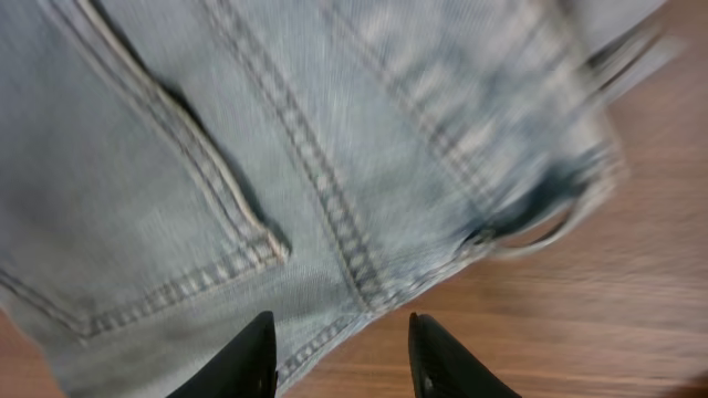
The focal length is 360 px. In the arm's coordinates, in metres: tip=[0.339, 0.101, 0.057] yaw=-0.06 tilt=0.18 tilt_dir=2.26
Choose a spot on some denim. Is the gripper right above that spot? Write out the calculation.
Denim: at (277, 156)
Going straight down, the gripper lands at: (370, 229)
Gap right in the image ≈ -0.042 m
Gap up in the image ≈ 0.033 m
Image right, in the arm's axes = (cos(yaw), sin(yaw)) = (cos(-0.06), sin(-0.06)) = (0.998, -0.060)
Image up, in the arm's axes = (-sin(yaw), cos(yaw)) = (0.060, 0.998)
Move = gap right · image right + gap up · image up = -0.042 · (0.998, -0.060) + 0.033 · (0.060, 0.998) = (-0.040, 0.035) m
Goal = tip + move = (0.339, 0.101) + (-0.040, 0.035) = (0.299, 0.136) m
Distance to move = √((-0.040)² + 0.035²) = 0.053 m
Lined up (within 0.02 m)? 0.053 ≥ 0.02, so no
